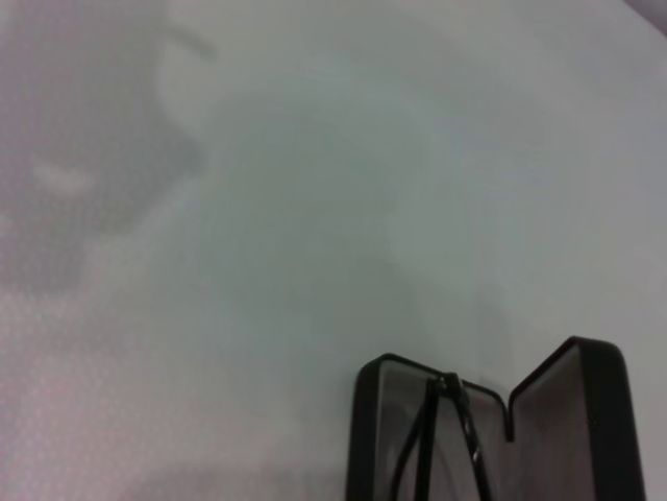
Input: Could you tell me how far apart the spot at [352, 137] and the spot at [400, 324] really are in centimetres?
Output: Going straight from the spot at [352, 137] to the spot at [400, 324] covers 9 centimeters.
Input: dist the spot at [200, 277] to the spot at [392, 19] in centimetres?
Output: The spot at [200, 277] and the spot at [392, 19] sit about 19 centimeters from each other.
Input: Estimate the true distance between the spot at [320, 143] and the spot at [300, 227]. [centimetres]
Output: A string stretched from the spot at [320, 143] to the spot at [300, 227] would measure 4 centimeters.
Input: quick check: the spot at [320, 143] or the spot at [200, 277] closer to cam?
Output: Weighing the spot at [320, 143] against the spot at [200, 277] for camera distance, the nearer is the spot at [200, 277].
Input: I need to know if the spot at [352, 137] is closer than 20 centimeters to the camera. Return a boolean.
Output: False
Input: Depth ordering question: the spot at [431, 320] in front of the spot at [392, 19] relative to the camera? Return a boolean.
Output: True
Input: What is the depth value of the spot at [300, 227] in centimetres?
Output: The estimated depth of the spot at [300, 227] from the camera is 24 centimeters.
Input: Give me the depth of the spot at [400, 324]. [centimetres]
Output: Relative to the camera, the spot at [400, 324] sits at a depth of 25 centimeters.
